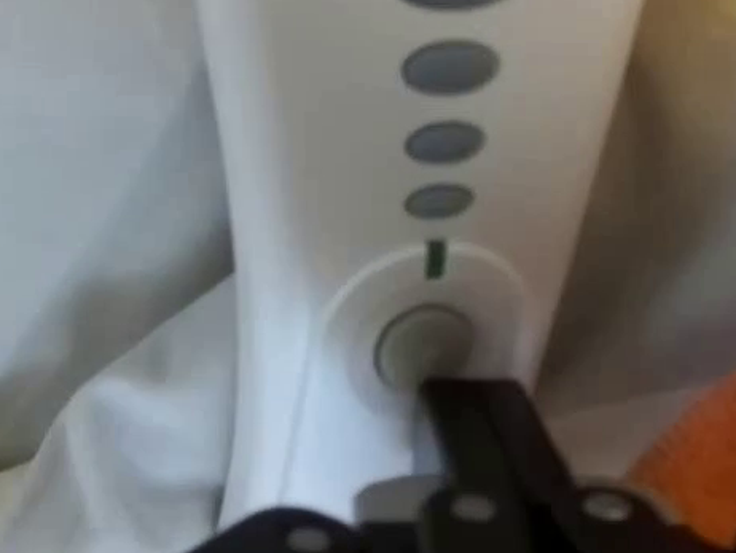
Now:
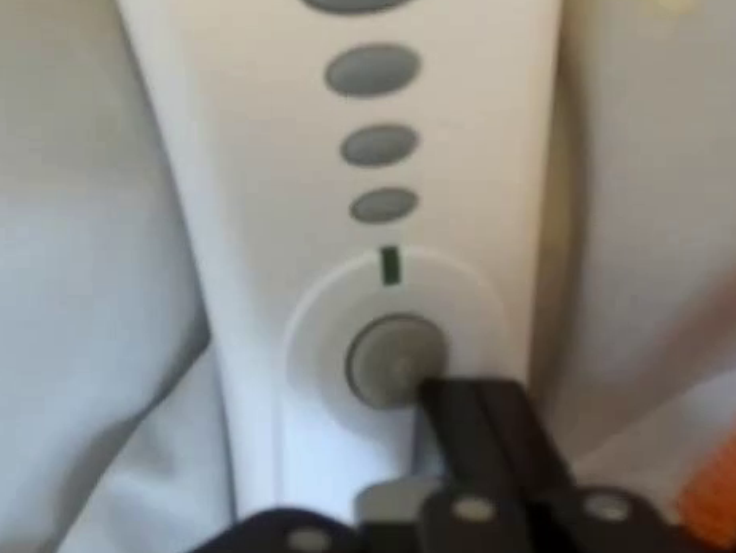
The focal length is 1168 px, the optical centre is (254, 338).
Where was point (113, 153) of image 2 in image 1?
[157, 57]
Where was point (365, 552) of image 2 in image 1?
on the gripper
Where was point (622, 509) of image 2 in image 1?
on the gripper
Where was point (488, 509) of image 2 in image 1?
on the gripper
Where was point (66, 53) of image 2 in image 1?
out of view
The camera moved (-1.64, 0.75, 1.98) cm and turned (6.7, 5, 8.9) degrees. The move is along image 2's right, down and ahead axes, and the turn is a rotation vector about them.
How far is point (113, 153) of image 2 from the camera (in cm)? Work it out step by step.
Match in image 1: (157, 57)
Lens distortion: small
Corrected for the turn = (157, 57) rotated by (-6.7, -5, -8.9) degrees = (25, 221)
Parallax in x = 25 - 113 = -88 px
Pixels from centre = 25 - 254 = -229 px
Depth = (focal length * move right - pixels from centre * move ahead) / parallax = (1168 * (-1.64) - (-229) * 1.98) / (-88) = (-1915.52 - (-453.42)) / (-88) = -1462.1 / (-88) = 16.6 cm
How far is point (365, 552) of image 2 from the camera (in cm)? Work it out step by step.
Match in image 1: it moves with the camera, so can't triangulate
Depth by eye: about 12.4 cm
